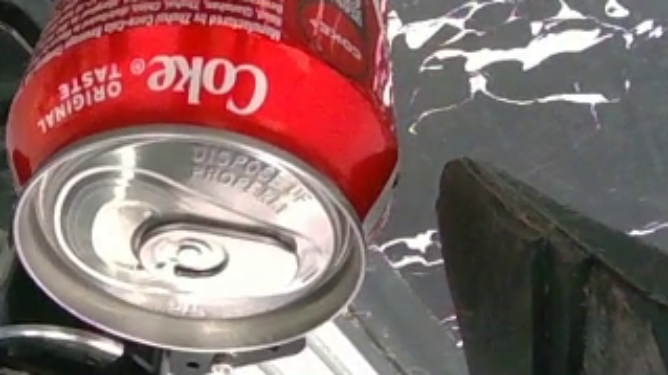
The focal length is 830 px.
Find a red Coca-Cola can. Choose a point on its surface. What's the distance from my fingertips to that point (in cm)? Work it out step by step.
Where the fingertips would meet: pixel (203, 170), depth ≈ 14.9 cm
Red Coca-Cola can: pixel (202, 130), depth ≈ 11.0 cm
Ahead = object depth - fingertip depth = 11.0 - 14.9 = -3.9 cm
Right of the fingertips ≈ 0.2 cm
Down from the fingertips ≈ -1.0 cm
Straight-line distance = √(ahead² + right² + down²) = √((-3.9)² + 0.2² + (-1.0)²) = 4.0 cm
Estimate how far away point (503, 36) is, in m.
0.238
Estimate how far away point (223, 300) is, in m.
0.134
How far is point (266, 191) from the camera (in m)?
0.116
